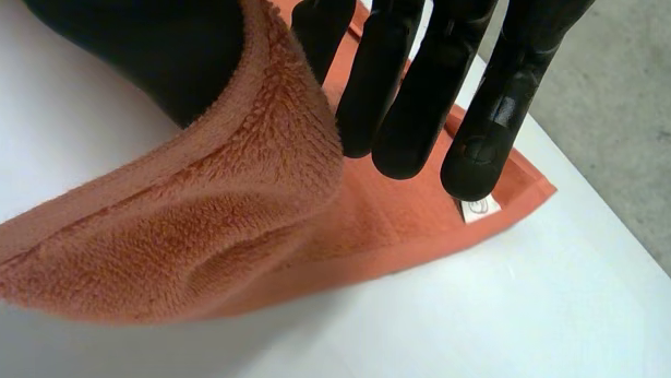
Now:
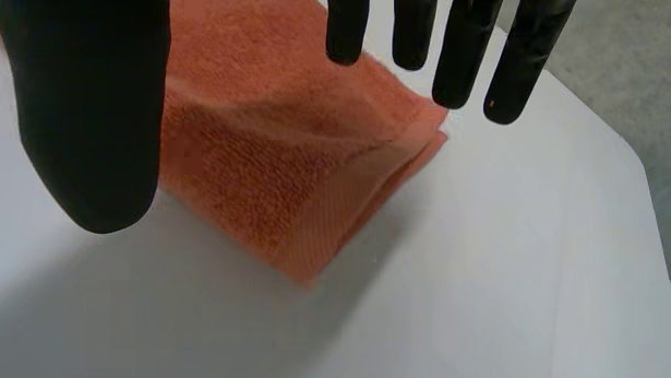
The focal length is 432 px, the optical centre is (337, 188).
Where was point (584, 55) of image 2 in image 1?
[658, 210]
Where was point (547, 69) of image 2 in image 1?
[616, 214]
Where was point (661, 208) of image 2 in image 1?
out of view
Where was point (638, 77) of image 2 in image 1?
out of view
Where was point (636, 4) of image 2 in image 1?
out of view
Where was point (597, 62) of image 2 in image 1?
out of view
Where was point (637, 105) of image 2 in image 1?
out of view
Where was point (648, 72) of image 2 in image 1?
out of view
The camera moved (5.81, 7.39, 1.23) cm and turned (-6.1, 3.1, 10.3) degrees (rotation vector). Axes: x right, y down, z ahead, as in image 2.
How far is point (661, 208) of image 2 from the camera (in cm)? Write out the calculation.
Match in image 1: out of view, so can't triangulate
Estimated depth ~ 62.2 cm
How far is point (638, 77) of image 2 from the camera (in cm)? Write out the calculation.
Match in image 1: out of view, so can't triangulate
Estimated depth ~ 56.1 cm
